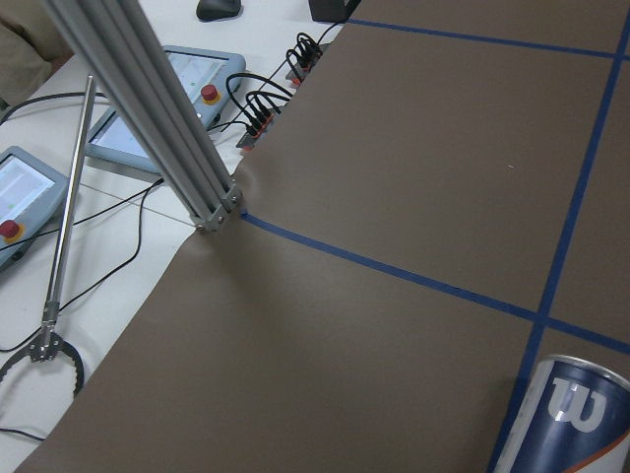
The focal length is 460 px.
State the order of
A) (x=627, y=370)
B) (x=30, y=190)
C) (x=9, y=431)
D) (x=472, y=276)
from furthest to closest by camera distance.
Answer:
(x=30, y=190) → (x=9, y=431) → (x=472, y=276) → (x=627, y=370)

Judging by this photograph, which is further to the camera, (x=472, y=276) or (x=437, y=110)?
(x=437, y=110)

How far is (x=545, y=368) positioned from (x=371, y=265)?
0.198 metres

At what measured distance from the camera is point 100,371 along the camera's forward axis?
0.494 m

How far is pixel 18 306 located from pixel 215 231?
1.227ft

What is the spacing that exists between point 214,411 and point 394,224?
274 mm

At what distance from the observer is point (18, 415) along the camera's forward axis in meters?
0.599

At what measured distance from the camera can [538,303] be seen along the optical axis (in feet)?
1.440

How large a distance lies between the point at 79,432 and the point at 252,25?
833 mm

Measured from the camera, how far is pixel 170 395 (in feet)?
1.523

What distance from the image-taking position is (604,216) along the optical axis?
472 mm

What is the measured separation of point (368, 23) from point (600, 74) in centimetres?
34.1

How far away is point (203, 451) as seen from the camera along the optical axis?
1.408 ft

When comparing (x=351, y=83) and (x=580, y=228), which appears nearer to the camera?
(x=580, y=228)

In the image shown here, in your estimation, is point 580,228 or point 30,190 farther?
point 30,190

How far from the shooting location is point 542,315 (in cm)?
43.2

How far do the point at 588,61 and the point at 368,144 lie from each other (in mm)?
304

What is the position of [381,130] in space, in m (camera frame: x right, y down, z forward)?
(0.087, -0.141, 0.597)

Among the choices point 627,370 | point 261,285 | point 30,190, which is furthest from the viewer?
point 30,190

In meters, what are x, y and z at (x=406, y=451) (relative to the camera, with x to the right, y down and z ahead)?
(0.079, 0.185, 0.395)

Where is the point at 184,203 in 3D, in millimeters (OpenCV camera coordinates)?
(-150, -40, 524)

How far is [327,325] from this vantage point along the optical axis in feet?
1.544

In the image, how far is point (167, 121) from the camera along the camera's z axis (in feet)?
1.477
